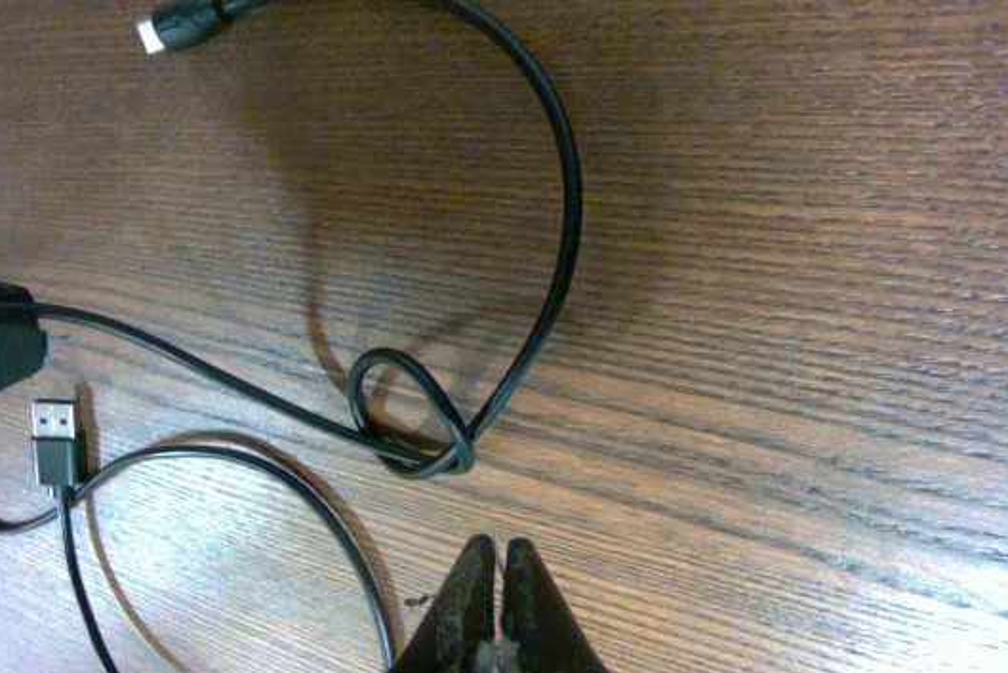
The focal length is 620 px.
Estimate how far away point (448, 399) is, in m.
0.147
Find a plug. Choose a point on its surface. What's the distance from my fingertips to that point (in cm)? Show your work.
Where the fingertips would meet: pixel (504, 568), depth ≈ 9.5 cm
Plug: pixel (60, 441), depth ≈ 20.7 cm
Forward = object depth - fingertip depth = 20.7 - 9.5 = 11.2 cm
Right of the fingertips ≈ -15.0 cm
Down from the fingertips ≈ -0.1 cm
Total distance = √(forward² + right² + down²) = √(11.2² + (-15.0)² + (-0.1)²) = 18.7 cm
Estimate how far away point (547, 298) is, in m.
0.134
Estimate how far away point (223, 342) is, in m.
0.177
